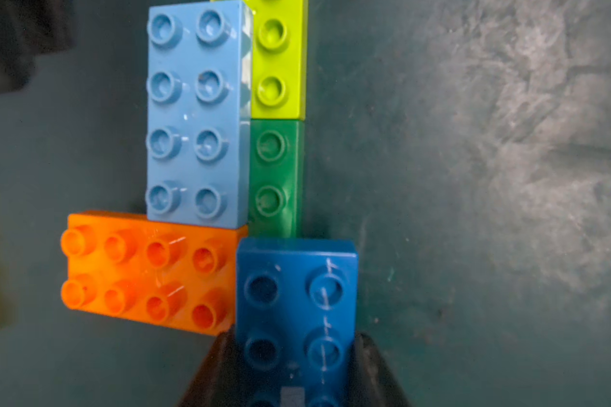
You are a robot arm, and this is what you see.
Prompt: which way do i move the gripper sideways to get away from the pinwheel seen at (196, 111)?
Response: Right

Prompt: The gripper should line up with the dark blue brick seen at (296, 291). Does that mean moving down or up in the image?
Response: Up

Prompt: From the viewpoint of the camera, is the pinwheel seen at (196, 111) to the right or left of the dark blue brick seen at (296, 291)?
Response: Left

Prompt: Does the gripper overshoot the pinwheel seen at (196, 111) with its fingertips when it advances 2 inches in its pointing direction? True or false?
Response: True

Prompt: Which way does the pinwheel seen at (196, 111) have to go in the picture to reach the dark blue brick seen at (296, 291)? Up or down?
Response: Down

